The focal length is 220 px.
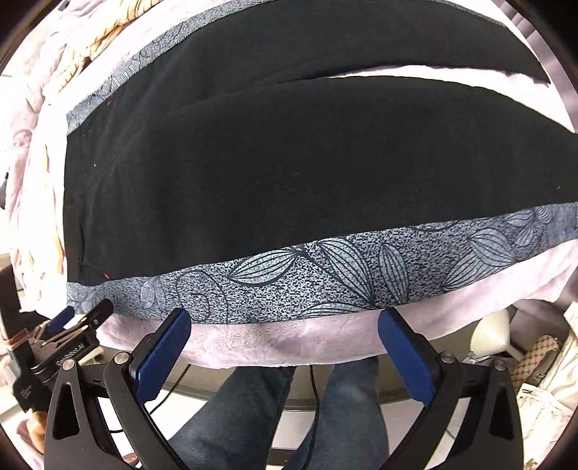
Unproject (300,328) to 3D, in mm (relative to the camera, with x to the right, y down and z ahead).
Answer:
(12, 61, 154)

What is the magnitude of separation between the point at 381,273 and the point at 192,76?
0.795ft

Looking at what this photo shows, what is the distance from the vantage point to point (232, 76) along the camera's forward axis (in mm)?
153

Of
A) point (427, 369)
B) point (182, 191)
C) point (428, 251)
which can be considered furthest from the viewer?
point (182, 191)

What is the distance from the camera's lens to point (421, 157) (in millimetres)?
116

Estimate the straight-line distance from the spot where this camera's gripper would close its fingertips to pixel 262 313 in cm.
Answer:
3.3

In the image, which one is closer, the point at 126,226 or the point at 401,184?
the point at 401,184

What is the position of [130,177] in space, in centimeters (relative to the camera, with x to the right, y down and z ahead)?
(-14.8, -6.5, 16.9)

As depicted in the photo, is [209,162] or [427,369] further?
[209,162]

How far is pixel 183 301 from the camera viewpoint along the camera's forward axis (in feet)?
0.568

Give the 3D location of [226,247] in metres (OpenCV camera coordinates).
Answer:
(-0.041, 0.002, 0.154)

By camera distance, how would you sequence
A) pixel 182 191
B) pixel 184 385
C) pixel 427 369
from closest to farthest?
pixel 427 369, pixel 182 191, pixel 184 385

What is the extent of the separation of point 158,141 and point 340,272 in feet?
0.581

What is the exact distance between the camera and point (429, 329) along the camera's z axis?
14.1 centimetres

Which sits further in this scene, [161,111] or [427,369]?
[161,111]

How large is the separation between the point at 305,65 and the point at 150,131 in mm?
145

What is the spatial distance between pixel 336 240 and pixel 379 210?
0.033m

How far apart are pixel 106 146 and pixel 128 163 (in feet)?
0.309

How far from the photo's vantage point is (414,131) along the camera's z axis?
4.51 inches

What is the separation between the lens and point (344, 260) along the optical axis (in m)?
0.136

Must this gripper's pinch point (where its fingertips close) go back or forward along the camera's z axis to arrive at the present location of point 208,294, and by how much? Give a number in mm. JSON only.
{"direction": "forward", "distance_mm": 35}

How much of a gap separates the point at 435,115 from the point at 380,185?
0.075 m

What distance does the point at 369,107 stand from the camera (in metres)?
0.119

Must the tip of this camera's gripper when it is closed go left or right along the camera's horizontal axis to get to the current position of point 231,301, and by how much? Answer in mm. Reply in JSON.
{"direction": "left", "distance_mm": 41}

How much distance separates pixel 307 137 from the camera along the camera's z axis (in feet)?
0.427

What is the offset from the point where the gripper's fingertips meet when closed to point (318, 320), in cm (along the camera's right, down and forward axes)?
(2.3, 1.7, 2.0)

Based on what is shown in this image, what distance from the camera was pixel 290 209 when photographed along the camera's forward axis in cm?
14.0
